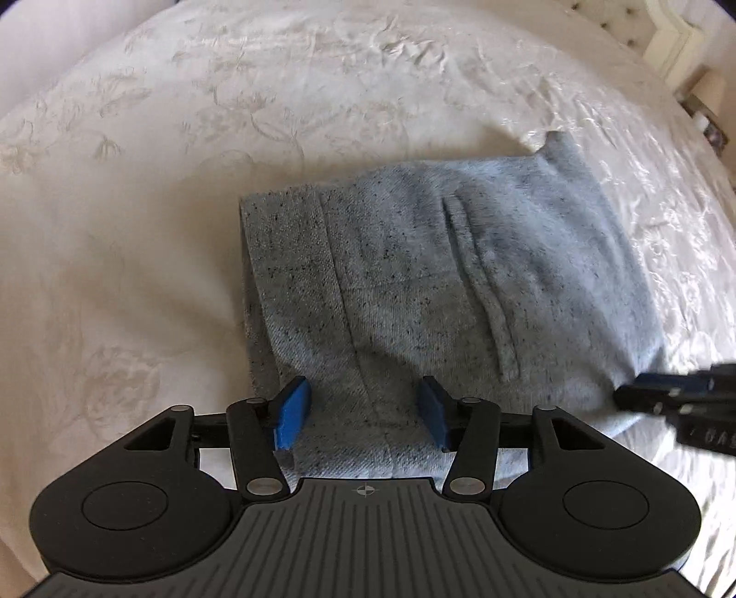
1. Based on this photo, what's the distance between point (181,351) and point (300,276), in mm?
They're about 64 mm apart.
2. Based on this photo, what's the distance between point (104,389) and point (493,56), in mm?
They're about 570 mm apart.
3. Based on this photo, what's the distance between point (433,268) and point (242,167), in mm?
They're about 130 mm apart.
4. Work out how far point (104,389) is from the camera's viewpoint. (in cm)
Somewhere near 11.9 cm.
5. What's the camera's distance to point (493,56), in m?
The depth is 0.382 m.
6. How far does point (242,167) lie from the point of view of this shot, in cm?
18.8 cm or so.
